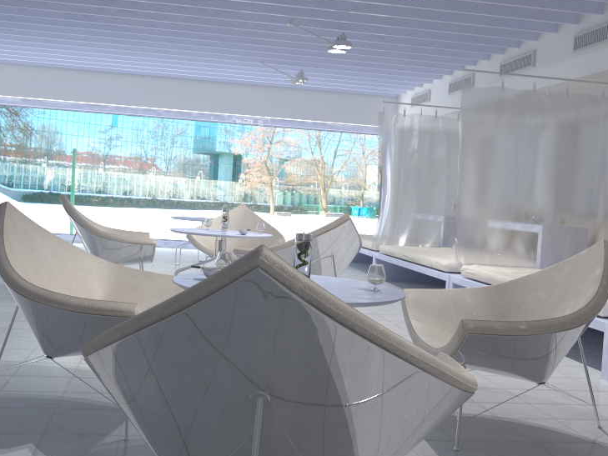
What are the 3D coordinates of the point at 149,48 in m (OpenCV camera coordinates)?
(-1.83, -2.13, 8.67)

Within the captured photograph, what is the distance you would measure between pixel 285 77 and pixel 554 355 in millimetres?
7871

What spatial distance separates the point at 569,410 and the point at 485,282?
224 cm

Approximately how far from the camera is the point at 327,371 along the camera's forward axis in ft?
4.43

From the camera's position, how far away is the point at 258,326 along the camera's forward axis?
1.30 m

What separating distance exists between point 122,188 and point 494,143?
7.59m

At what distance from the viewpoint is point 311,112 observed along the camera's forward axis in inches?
428

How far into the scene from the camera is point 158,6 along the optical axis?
663cm

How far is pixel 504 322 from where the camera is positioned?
2535 millimetres

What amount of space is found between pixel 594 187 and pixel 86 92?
6969mm

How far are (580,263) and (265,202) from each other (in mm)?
9732

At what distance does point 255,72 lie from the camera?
31.6 ft

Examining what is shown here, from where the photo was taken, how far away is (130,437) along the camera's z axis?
2.50 metres

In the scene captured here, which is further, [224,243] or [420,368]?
[224,243]

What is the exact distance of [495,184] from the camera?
6104 millimetres

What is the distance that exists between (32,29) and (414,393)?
24.5 ft

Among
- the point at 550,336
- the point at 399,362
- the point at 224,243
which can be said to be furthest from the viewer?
the point at 224,243

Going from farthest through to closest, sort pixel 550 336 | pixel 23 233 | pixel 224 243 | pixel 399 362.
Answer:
pixel 224 243 → pixel 23 233 → pixel 550 336 → pixel 399 362

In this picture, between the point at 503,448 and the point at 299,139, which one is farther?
the point at 299,139

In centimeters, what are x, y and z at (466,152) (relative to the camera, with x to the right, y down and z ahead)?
(132, -61, 603)

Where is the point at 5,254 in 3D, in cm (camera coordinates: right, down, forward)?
(-105, 9, 256)

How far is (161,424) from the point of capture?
1.51m
